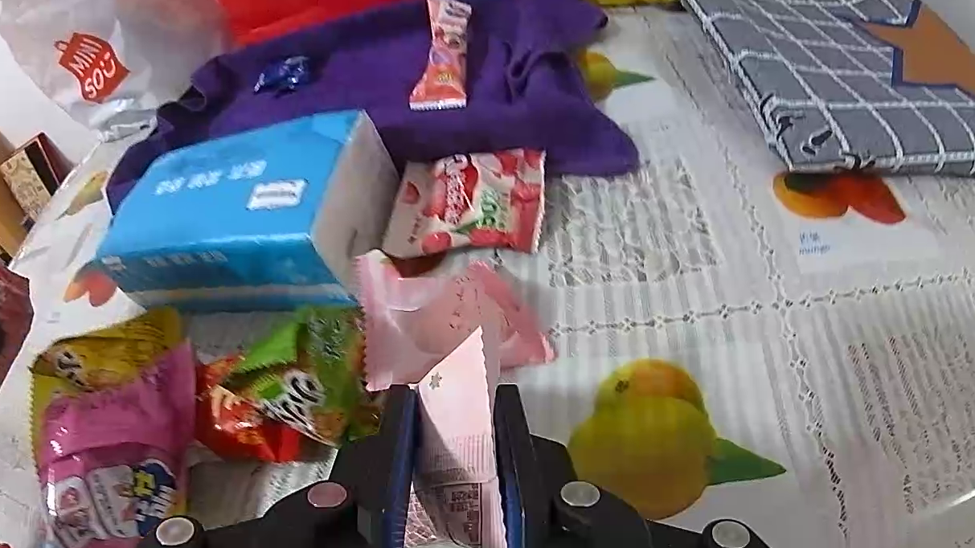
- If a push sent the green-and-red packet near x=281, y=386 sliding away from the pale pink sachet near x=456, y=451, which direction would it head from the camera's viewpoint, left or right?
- Left.
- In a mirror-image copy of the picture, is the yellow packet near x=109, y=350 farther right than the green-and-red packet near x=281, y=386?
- Yes.
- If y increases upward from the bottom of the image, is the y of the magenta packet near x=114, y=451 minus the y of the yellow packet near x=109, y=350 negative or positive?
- Negative.
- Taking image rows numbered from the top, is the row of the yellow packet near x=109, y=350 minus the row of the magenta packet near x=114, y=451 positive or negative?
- Negative.
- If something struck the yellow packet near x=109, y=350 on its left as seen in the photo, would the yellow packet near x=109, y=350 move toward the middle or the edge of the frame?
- The middle.
